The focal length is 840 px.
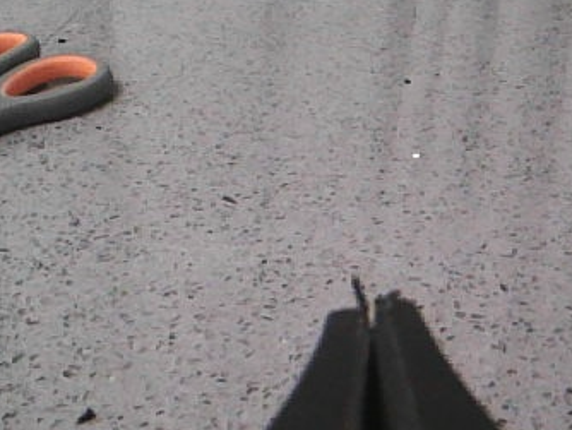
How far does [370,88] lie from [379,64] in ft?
0.091

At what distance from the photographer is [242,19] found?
45.2 centimetres

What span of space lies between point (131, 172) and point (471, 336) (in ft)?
0.476

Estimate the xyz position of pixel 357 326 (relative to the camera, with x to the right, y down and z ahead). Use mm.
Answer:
(9, 14, 107)

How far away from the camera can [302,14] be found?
455 mm

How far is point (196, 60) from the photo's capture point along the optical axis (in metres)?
0.404

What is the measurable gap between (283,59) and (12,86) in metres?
0.121

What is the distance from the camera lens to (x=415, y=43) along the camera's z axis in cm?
41.6

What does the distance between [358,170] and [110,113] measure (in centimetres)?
11.3

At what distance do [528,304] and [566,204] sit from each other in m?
0.058

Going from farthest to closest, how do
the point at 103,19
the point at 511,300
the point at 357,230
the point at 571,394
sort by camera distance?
the point at 103,19
the point at 357,230
the point at 511,300
the point at 571,394

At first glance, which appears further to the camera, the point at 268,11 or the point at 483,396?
the point at 268,11

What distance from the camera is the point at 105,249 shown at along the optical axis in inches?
10.82

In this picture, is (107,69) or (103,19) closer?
(107,69)

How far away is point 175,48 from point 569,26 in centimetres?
20.6

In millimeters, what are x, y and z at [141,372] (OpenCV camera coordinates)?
(-37, 40, 227)

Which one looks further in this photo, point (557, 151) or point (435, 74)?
point (435, 74)

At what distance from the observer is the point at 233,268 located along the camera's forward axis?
0.263 metres

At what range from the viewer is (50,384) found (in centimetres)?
22.6

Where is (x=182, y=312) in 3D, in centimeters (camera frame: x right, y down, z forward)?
(-2.9, 2.7, 24.7)

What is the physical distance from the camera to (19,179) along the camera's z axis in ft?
1.032

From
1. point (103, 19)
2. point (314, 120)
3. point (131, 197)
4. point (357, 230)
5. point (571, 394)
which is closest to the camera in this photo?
point (571, 394)

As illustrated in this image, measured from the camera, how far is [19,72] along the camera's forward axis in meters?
0.366
